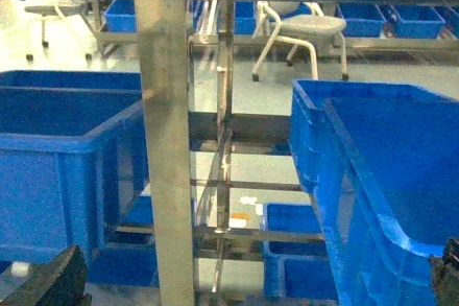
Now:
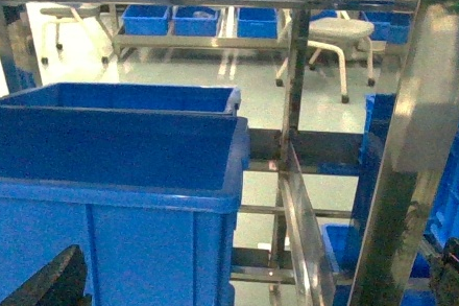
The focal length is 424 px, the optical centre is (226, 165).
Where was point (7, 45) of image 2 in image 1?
out of view
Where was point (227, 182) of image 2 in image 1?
[91, 131]
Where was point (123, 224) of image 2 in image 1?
[5, 164]
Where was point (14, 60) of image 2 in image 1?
out of view
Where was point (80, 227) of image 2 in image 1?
out of view
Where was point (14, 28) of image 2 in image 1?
out of view
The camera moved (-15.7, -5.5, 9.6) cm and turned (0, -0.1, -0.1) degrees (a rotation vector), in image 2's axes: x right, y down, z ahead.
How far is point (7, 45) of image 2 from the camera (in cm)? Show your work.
In image 1: out of view, so can't triangulate
Depth ≈ 99.4 cm
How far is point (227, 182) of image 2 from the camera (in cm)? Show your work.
In image 1: (91, 131)
Lens distortion: small
Without the rotation = (91, 131) rotated by (0, 0.1, 0.1) degrees = (92, 131)
Shift in x = 92 - 227 = -135 px
Pixels from centre = 92 - 226 = -134 px
Depth = (focal length * move right - pixels from centre * move ahead) / shift = (424 * (-15.7) - (-134) * 9.6) / (-135) = (-6656.8 - (-1286.4)) / (-135) = -5370.4 / (-135) = 39.8 cm
